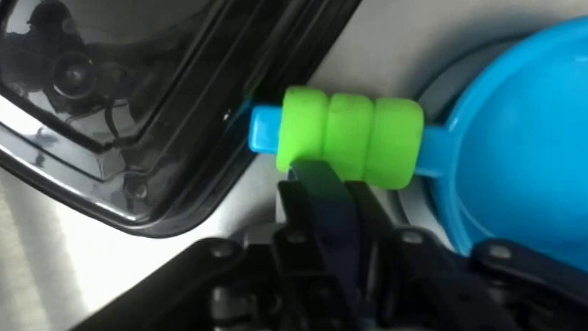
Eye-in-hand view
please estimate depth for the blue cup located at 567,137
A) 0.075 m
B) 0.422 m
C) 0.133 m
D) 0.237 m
D
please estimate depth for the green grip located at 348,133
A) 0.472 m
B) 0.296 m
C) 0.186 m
C
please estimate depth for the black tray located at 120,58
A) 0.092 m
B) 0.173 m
B
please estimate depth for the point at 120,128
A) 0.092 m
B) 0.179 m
B
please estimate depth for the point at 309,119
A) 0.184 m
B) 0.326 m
A
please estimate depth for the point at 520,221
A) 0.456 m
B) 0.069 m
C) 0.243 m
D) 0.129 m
C
